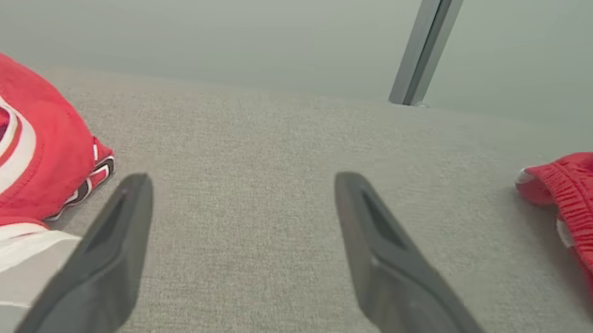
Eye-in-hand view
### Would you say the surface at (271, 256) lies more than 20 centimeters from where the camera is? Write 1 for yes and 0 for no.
1

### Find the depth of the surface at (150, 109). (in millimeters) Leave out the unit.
375

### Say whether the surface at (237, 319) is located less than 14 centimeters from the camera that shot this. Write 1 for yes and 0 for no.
0

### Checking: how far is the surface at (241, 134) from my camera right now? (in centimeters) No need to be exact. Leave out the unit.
36

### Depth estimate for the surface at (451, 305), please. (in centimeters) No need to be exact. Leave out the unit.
7

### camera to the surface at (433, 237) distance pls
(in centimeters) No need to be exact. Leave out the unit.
30

